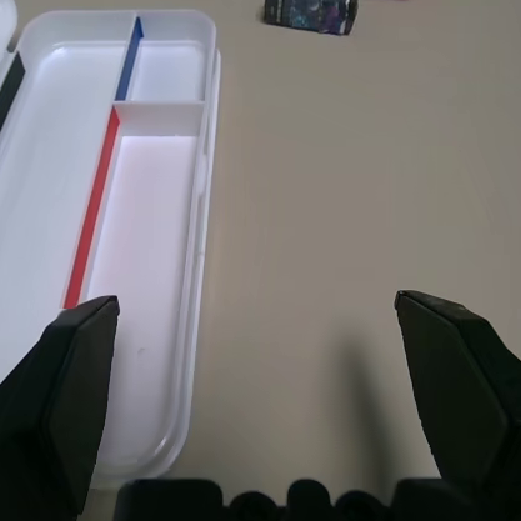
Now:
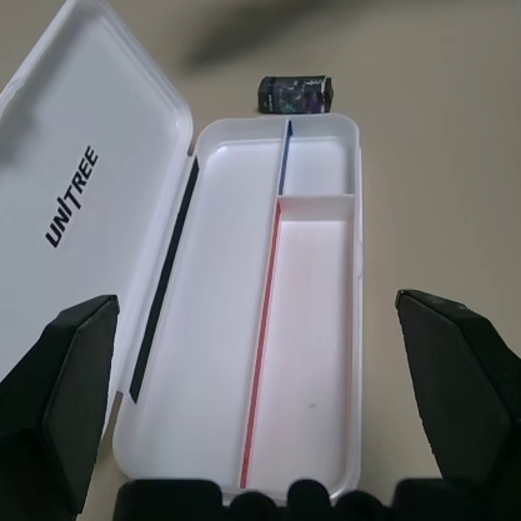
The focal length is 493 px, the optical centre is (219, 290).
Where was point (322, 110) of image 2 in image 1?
[345, 25]
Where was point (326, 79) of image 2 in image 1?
out of view
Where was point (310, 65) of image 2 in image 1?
out of view
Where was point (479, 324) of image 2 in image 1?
on the gripper
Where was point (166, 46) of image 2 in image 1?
out of view
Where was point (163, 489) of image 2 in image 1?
on the gripper
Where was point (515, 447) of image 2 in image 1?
on the gripper
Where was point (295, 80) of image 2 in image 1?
out of view
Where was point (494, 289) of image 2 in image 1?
out of view
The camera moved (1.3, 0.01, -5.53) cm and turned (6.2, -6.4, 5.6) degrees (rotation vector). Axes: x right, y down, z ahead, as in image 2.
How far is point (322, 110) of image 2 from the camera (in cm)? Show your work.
Same point in image 1: (345, 25)
Lens distortion: small
With the camera's turn undone = (345, 25) rotated by (-6.2, 6.4, -5.6) degrees = (373, 70)
Parallax in x = 373 - 322 = 51 px
Pixels from centre = 373 - 219 = 154 px
Depth = (focal length · move right - pixels from centre · move ahead) / parallax = (493 · 1.3 - 154 · (-5.53)) / 51 = (640.9 - (-851.62)) / 51 = 1492.52 / 51 = 29.3 cm
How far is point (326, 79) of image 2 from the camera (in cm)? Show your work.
Same point in image 1: out of view, so can't triangulate
Depth by eye ≈ 29.1 cm
